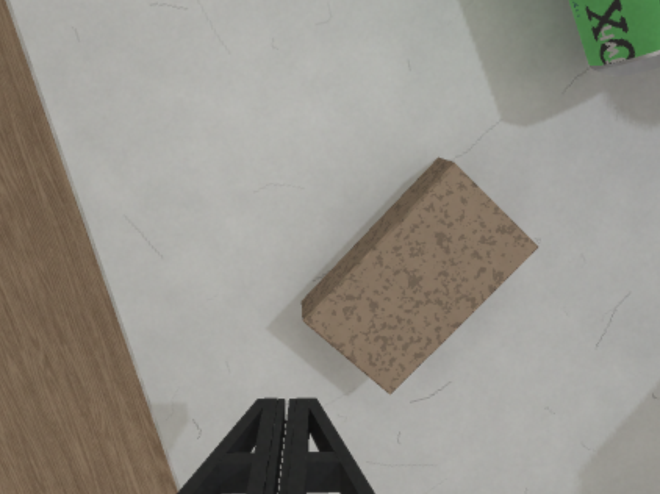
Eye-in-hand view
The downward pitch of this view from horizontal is 76 deg.
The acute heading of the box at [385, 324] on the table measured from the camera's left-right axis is 47 deg.
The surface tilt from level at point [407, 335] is 0 deg.
